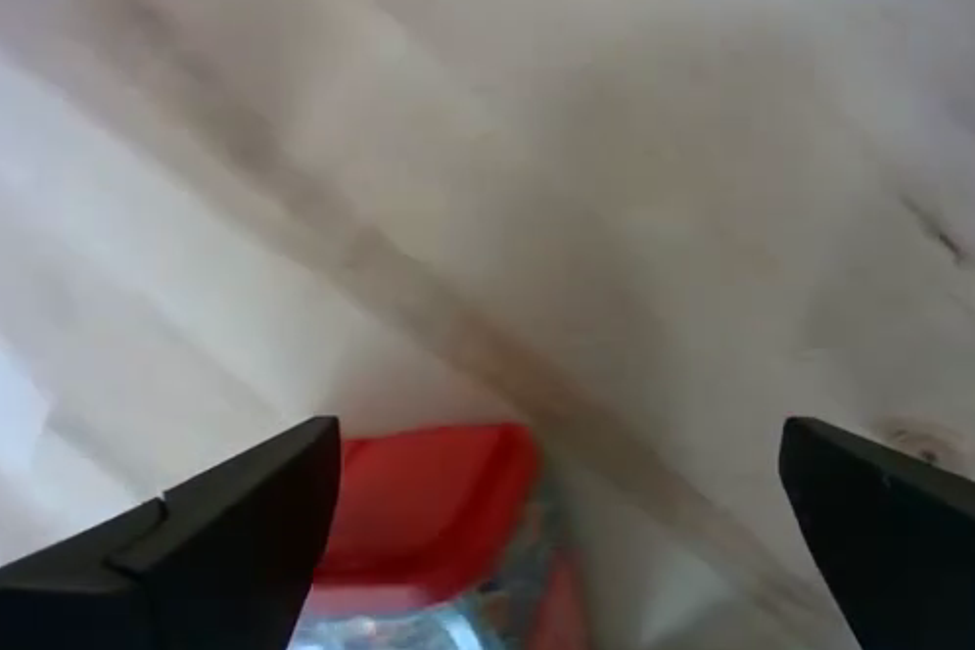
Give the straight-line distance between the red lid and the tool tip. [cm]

3 centimetres

